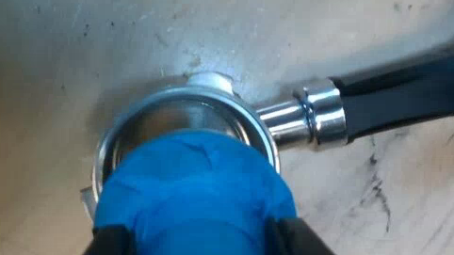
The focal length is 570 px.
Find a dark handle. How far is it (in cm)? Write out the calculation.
Pixel: (430, 87)
Edge pixels: (405, 62), (420, 121)
Size in pixels = √((420 − 405)² + (121 − 62)²) = 61 px
Actual size ≈ 2.1 cm
Distance = focal length × actual size / size in pixels = 570 × 2.1 / 61 = 19.6 cm
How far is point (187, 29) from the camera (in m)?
0.216
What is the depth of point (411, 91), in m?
0.201
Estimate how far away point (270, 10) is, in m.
0.220
